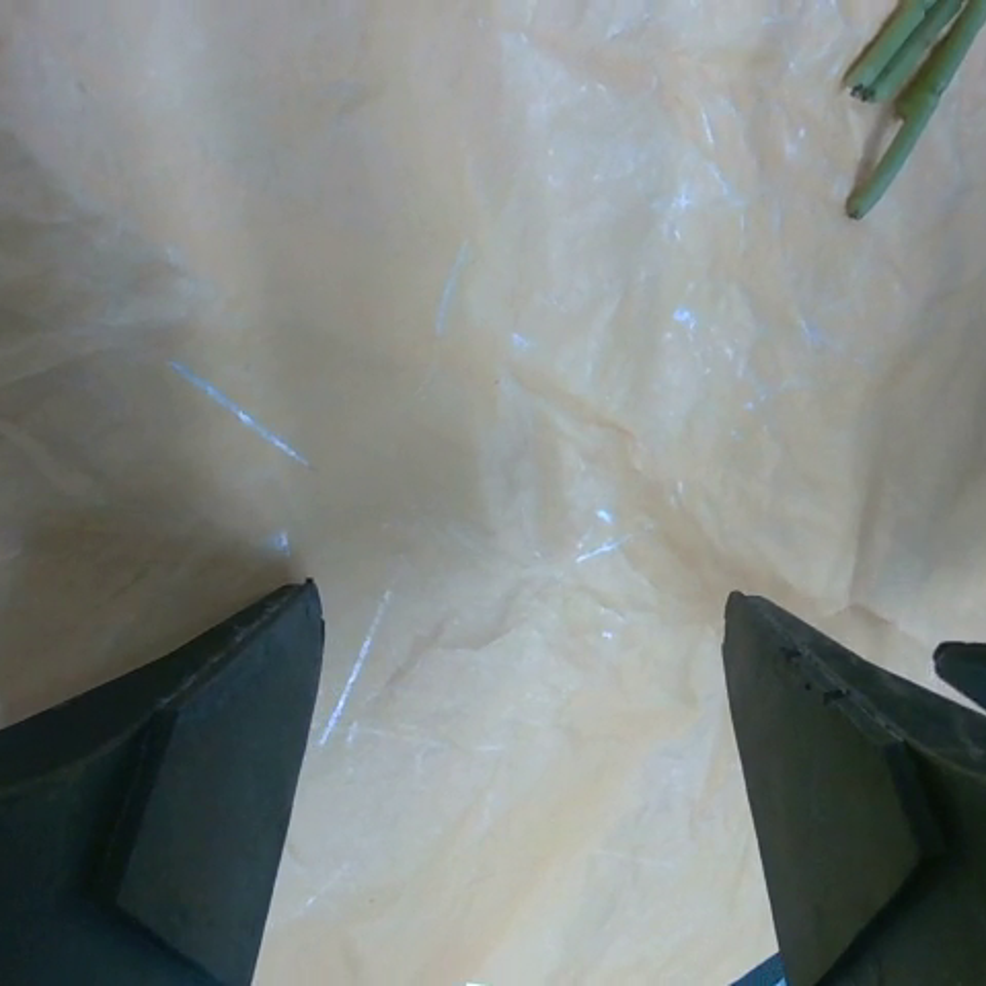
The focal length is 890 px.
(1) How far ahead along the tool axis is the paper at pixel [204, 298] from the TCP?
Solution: 2.5 centimetres from the fingertips.
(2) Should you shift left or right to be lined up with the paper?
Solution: That's left.
